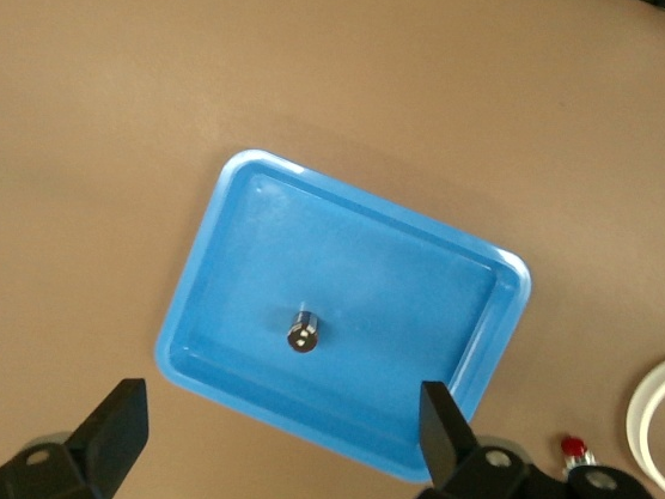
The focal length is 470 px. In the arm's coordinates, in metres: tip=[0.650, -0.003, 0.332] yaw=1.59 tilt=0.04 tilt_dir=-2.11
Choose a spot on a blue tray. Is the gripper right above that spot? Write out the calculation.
Blue tray: pixel (416, 300)
Spot straight below the gripper: (314, 269)
Error right in the image ≈ 0.108 m
Error up in the image ≈ -0.035 m
Image right, in the arm's axes = (cos(yaw), sin(yaw)) = (cos(1.59), sin(1.59)) = (-0.019, 1.000)
Image up, in the arm's axes = (-sin(yaw), cos(yaw)) = (-1.000, -0.019)
Move = error right × image right + error up × image up = 0.108 × (-0.019, 1.000) + (-0.035) × (-1.000, -0.019) = (0.033, 0.109) m
Goal = tip + move = (0.650, -0.003) + (0.033, 0.109) = (0.683, 0.106) m
Length of the move = √(0.033² + 0.109²) = 0.114 m
Lined up (within 0.02 m)? 0.114 ≥ 0.02, so no
